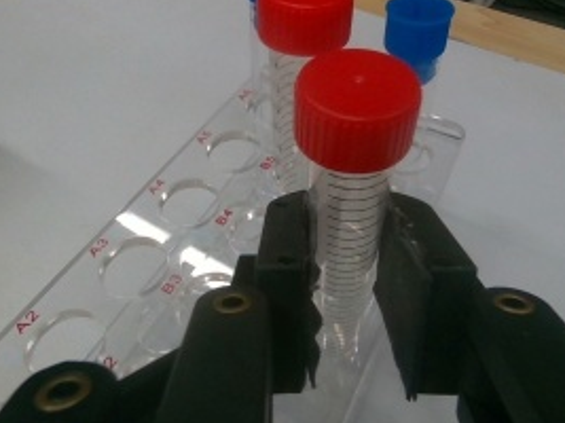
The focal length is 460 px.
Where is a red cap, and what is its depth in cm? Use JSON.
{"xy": [358, 92], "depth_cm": 6.0}
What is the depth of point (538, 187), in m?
0.23
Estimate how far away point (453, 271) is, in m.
0.07
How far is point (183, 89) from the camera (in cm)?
27.6
